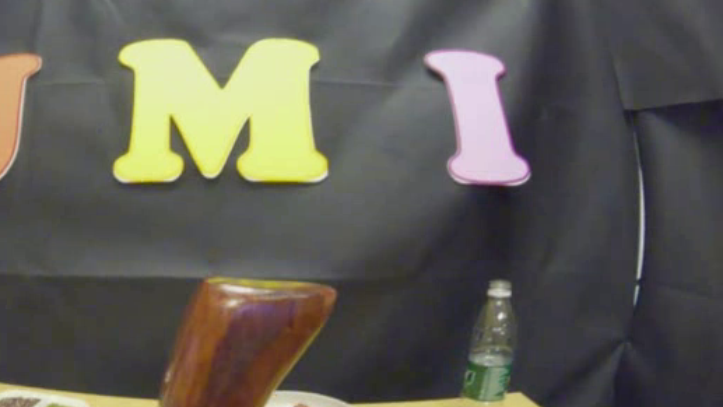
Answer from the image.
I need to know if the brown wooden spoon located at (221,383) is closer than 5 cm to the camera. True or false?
False.
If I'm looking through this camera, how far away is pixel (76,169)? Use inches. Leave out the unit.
25.1
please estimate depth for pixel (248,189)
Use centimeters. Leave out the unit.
72.5
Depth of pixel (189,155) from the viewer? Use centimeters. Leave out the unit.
70.5
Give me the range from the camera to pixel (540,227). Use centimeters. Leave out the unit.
89.3
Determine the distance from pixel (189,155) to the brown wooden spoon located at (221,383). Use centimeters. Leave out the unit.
69.2
